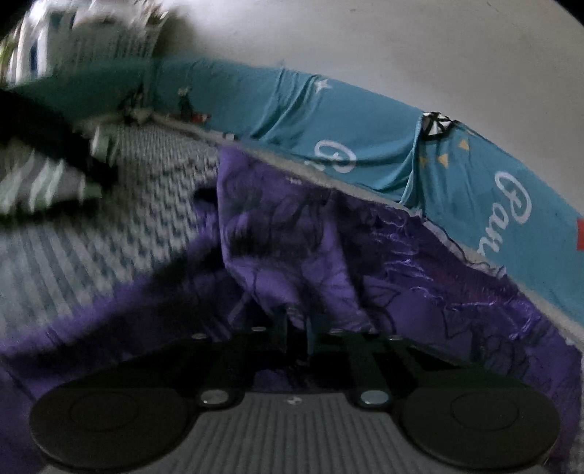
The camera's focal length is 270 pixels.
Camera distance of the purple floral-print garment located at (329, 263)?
Looks like 24.4 centimeters.
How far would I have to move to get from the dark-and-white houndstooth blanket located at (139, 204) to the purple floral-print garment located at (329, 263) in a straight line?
About 22.0 centimeters, straight-line.
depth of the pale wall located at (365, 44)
Its depth is about 40.4 centimeters.
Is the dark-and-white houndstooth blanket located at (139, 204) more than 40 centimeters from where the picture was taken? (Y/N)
N
